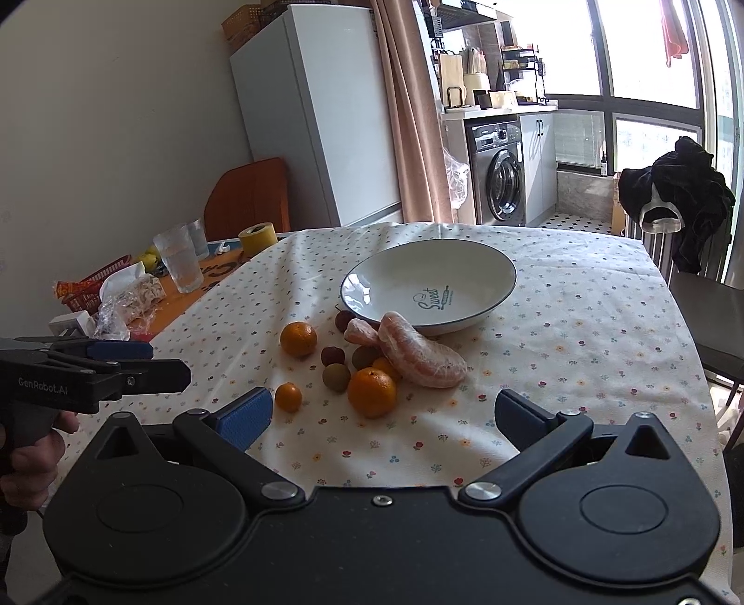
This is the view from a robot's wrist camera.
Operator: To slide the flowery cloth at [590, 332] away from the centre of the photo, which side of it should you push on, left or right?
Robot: left
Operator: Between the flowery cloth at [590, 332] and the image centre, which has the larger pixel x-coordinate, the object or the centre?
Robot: the object
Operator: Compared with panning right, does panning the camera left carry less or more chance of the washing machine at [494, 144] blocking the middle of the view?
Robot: less
